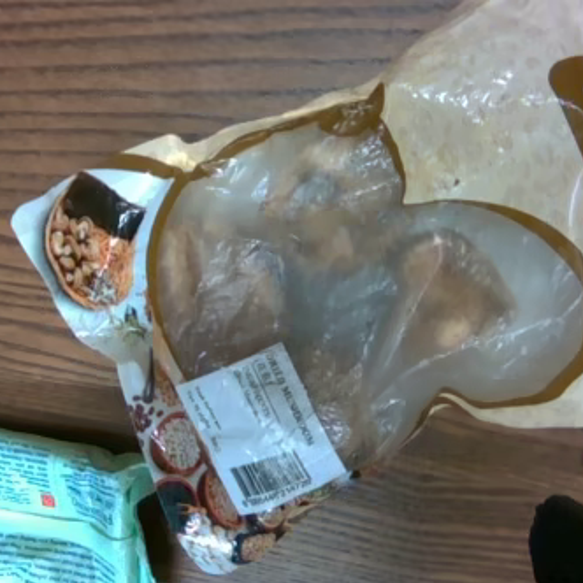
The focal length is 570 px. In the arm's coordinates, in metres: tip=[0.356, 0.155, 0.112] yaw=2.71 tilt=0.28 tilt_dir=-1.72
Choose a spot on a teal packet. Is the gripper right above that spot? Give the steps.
Teal packet: pixel (48, 492)
Going straight down, the gripper lands at: (281, 387)
Gap right in the picture: about -0.085 m
Gap up in the picture: about -0.047 m
Picture right, in the arm's axes = (cos(yaw), sin(yaw)) = (cos(2.71), sin(2.71)) = (-0.908, 0.418)
Picture up, in the arm's axes = (-sin(yaw), cos(yaw)) = (-0.418, -0.908)
Move = gap right * picture right + gap up * picture up = -0.085 * (-0.908, 0.418) + (-0.047) * (-0.418, -0.908) = (0.097, 0.007) m
Target = tip + move = (0.356, 0.155) + (0.097, 0.007) = (0.453, 0.162) m
Distance to move = sqrt(0.097^2 + 0.007^2) = 0.097 m
Lined up (within 0.02 m)? 0.097 >= 0.02, so no
